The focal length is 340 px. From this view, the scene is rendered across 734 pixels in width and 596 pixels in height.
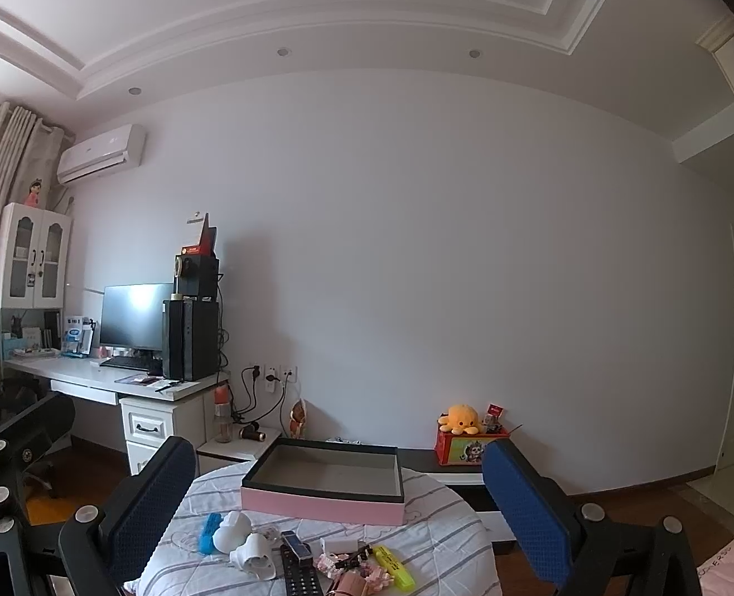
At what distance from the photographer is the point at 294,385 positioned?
164.2 centimetres

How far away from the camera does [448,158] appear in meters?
1.730

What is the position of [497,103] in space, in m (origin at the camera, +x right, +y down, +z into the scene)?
(0.805, -1.199, 1.752)

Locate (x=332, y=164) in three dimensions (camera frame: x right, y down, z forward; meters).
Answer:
(-0.173, -0.722, 1.745)

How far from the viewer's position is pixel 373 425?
1615 mm

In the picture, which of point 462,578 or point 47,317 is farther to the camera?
point 47,317

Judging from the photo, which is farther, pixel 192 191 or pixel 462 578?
pixel 192 191

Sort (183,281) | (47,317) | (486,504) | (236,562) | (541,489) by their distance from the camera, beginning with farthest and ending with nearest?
(47,317) → (183,281) → (486,504) → (236,562) → (541,489)

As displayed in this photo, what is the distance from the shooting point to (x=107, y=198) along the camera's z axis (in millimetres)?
1801

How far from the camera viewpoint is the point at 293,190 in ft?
5.701

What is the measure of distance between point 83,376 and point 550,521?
1782mm

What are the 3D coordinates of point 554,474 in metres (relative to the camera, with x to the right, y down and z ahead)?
(1.097, 0.952, 1.558)

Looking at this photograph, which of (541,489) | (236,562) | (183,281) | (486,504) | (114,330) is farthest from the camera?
(114,330)

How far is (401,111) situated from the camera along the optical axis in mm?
1763

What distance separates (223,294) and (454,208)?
127.7 centimetres

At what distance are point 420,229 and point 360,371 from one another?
762 mm

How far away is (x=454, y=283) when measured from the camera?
65.61 inches

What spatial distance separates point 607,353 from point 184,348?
2192 millimetres

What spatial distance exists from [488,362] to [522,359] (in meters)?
0.195

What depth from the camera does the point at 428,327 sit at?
5.410ft

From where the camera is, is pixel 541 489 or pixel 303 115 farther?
pixel 303 115

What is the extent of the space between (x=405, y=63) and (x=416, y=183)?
0.841 metres

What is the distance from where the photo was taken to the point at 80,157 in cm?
166.0
